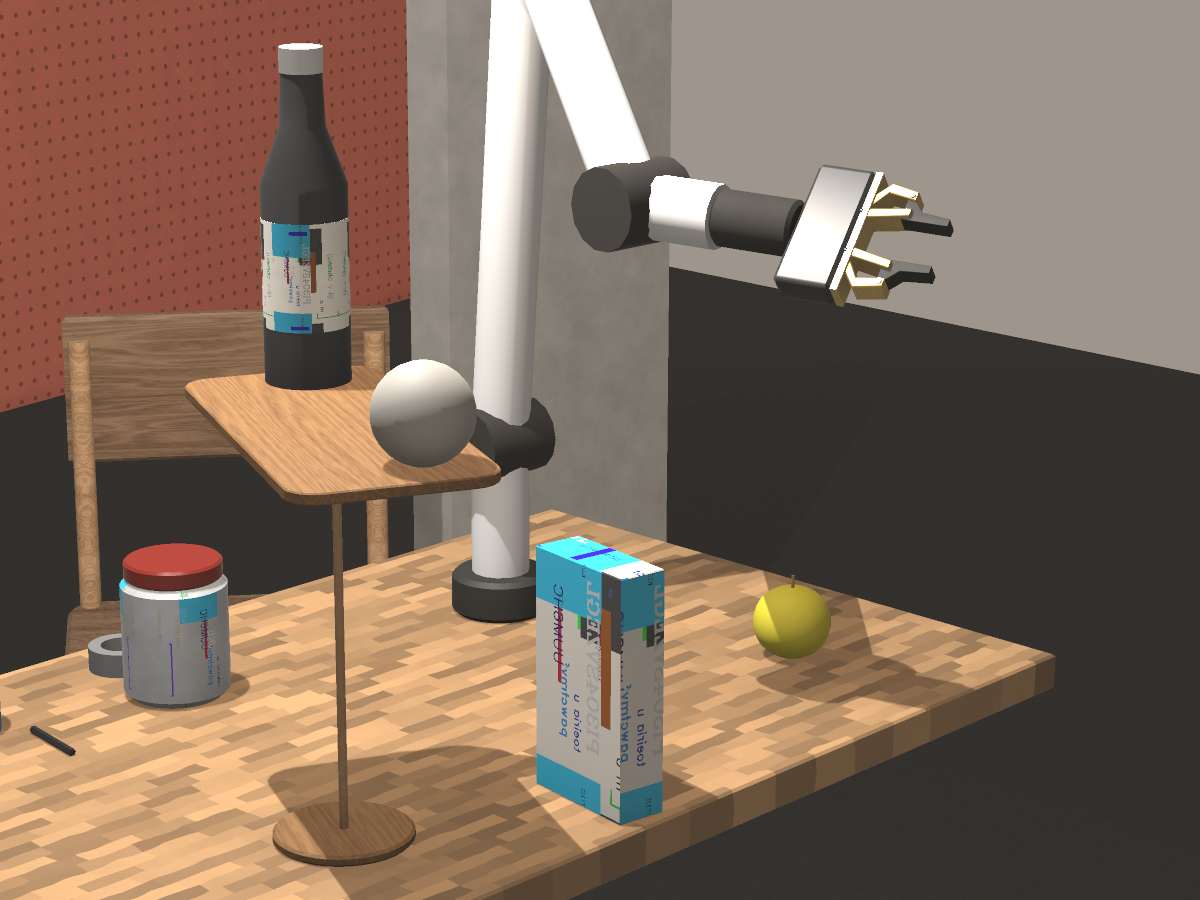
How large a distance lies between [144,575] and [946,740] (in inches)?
102.91

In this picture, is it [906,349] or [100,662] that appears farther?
[906,349]

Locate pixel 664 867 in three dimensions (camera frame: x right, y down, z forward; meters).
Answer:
(0.092, 0.597, 4.136)

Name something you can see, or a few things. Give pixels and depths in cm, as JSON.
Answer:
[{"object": "bottle", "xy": [304, 236], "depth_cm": 194.9}]

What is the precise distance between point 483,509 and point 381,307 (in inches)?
55.77

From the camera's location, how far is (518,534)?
7.873 ft

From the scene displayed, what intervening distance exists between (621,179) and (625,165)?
25mm

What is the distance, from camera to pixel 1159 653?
16.414 ft

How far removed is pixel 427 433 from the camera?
176.4cm

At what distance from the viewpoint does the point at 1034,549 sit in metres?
5.562

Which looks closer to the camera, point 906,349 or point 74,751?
point 74,751

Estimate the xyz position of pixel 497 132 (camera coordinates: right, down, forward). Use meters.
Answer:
(-0.081, -0.251, 2.291)

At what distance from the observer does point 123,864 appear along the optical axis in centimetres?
193.3

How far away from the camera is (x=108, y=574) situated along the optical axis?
5396 millimetres

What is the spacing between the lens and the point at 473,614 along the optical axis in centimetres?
240.1

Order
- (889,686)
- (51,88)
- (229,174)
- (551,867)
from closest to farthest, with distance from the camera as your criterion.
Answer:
(551,867), (889,686), (51,88), (229,174)

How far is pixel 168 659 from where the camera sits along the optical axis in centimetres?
219.2

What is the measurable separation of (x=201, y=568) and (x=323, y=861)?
340 millimetres
